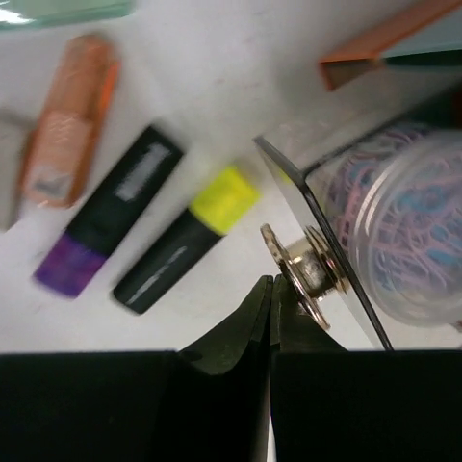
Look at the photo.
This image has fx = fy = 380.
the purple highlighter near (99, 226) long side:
10 cm.
